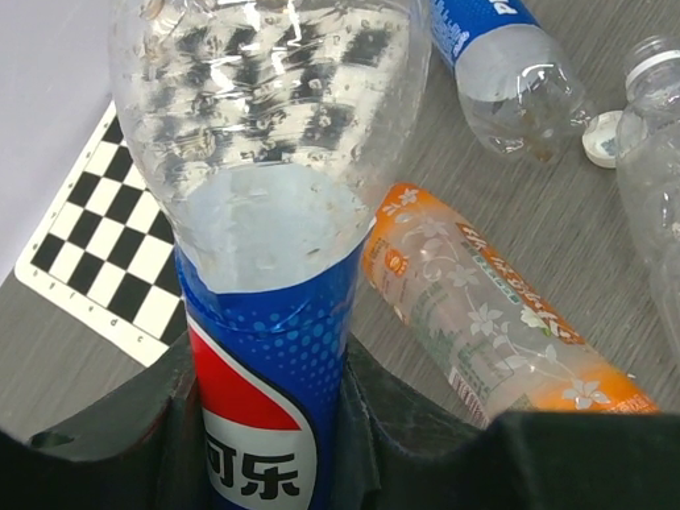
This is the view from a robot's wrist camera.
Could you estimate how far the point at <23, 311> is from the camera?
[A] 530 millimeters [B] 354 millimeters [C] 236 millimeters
A
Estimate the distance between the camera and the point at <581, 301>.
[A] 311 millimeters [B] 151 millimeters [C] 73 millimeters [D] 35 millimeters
A
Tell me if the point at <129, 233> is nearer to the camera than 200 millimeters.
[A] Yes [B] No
B
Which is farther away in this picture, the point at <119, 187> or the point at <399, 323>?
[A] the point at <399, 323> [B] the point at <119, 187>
B
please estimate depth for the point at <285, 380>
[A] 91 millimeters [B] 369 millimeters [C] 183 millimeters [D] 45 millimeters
A
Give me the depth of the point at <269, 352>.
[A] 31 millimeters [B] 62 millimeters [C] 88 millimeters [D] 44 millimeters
C
